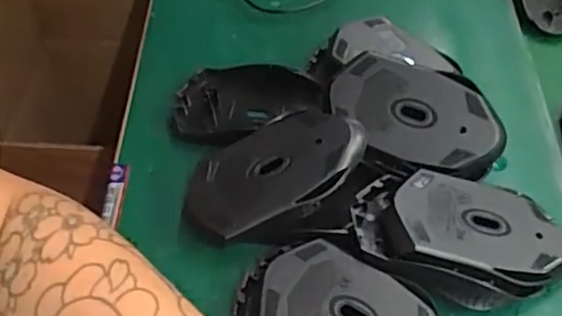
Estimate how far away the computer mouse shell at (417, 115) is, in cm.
39.7
